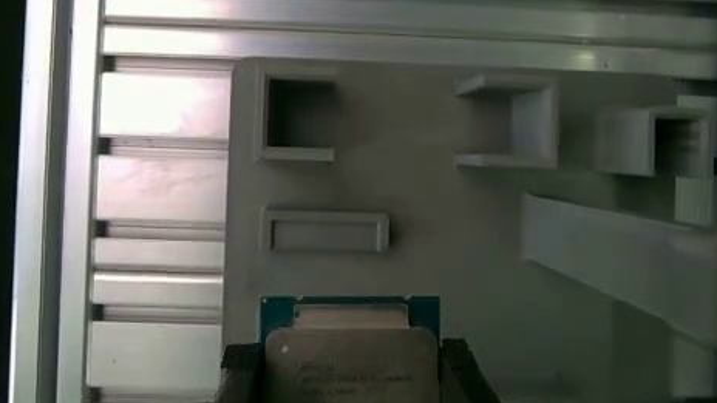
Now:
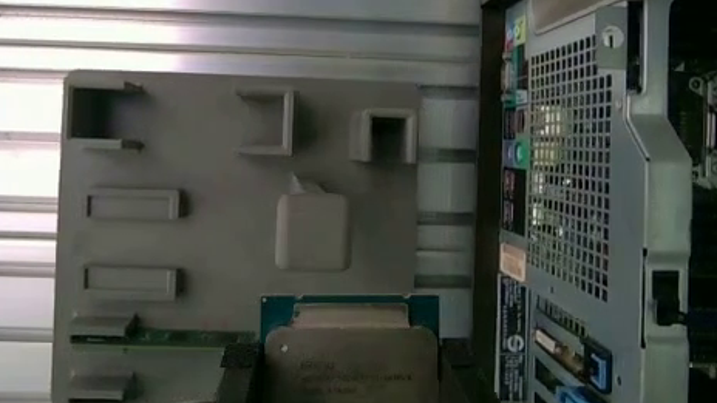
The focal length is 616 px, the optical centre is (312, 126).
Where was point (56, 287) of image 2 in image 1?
[223, 337]
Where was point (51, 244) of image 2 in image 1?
[214, 283]
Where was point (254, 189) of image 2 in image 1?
[476, 211]
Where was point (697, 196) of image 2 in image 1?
out of view
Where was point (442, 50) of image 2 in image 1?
[702, 36]
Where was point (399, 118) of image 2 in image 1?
[685, 119]
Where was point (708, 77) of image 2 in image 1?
out of view
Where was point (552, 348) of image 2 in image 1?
out of view
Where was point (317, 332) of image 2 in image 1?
moved
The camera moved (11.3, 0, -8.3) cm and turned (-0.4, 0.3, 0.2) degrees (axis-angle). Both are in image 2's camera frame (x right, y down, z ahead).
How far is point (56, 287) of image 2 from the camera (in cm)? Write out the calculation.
Same point in image 1: (223, 337)
Lens distortion: small
Corrected for the turn = (223, 337) rotated by (0.4, -0.3, -0.2) degrees = (221, 333)
Shift in x = 221 - 56 = 165 px
Pixels from centre = 221 - 312 = -91 px
Depth = (focal length * move right - pixels from centre * move ahead) / shift = (616 * 11.3 - (-91) * (-8.3)) / 165 = (6960.8 - 755.3) / 165 = 6205.5 / 165 = 37.6 cm
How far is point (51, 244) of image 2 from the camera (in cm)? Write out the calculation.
Same point in image 1: (214, 283)
Lens distortion: small
Corrected for the turn = (214, 283) rotated by (0.4, -0.3, -0.2) degrees = (211, 279)
Shift in x = 211 - 51 = 160 px
Pixels from centre = 211 - 312 = -101 px
Depth = (focal length * move right - pixels from centre * move ahead) / shift = (616 * 11.3 - (-101) * (-8.3)) / 160 = (6960.8 - 838.3) / 160 = 6122.5 / 160 = 38.3 cm
